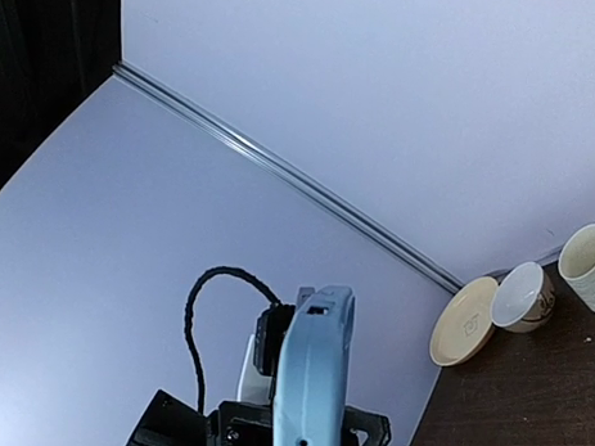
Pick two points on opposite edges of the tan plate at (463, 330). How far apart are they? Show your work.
True size ≈ 19.3 cm
Opposite edges: (440, 364), (496, 280)
Apparent size = sqrt((496 - 440)^2 + (364 - 280)^2) = 101 px
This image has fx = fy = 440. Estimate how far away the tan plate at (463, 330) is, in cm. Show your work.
Depth = focal length * true size / apparent size = 440 * 19.3 / 101 = 84.1 cm
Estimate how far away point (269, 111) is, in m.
0.81
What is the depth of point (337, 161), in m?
0.83
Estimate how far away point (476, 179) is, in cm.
68.7
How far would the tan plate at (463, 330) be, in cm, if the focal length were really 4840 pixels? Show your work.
Depth = focal length * true size / apparent size = 4840 * 19.3 / 101 = 924.9 cm
